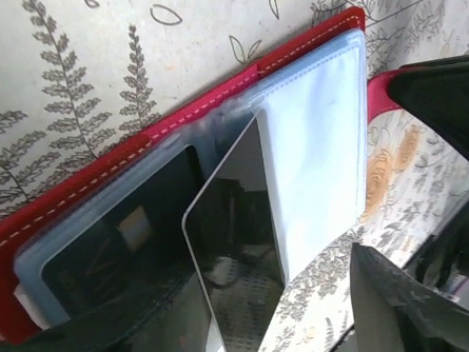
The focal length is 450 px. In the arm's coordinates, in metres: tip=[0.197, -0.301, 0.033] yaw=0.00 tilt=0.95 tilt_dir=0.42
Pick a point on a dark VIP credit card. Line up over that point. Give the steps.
Dark VIP credit card: pixel (131, 246)
Spot straight below the gripper: (253, 241)
Offset right in the image ≈ -0.042 m
Offset up in the image ≈ 0.021 m
Image right, in the arm's axes = (cos(yaw), sin(yaw)) = (cos(0.00), sin(0.00)) = (1.000, 0.000)
Image up, in the arm's axes = (-sin(yaw), cos(yaw)) = (0.000, 1.000)
Move = offset right × image right + offset up × image up = -0.042 × (1.000, 0.000) + 0.021 × (0.000, 1.000) = (-0.042, 0.021) m
Target = tip + move = (0.197, -0.301) + (-0.042, 0.021) = (0.155, -0.280) m
Length of the move = √((-0.042)² + 0.021²) = 0.047 m
Lined up before the move (within 0.02 m)? 0.047 ≥ 0.02, so no
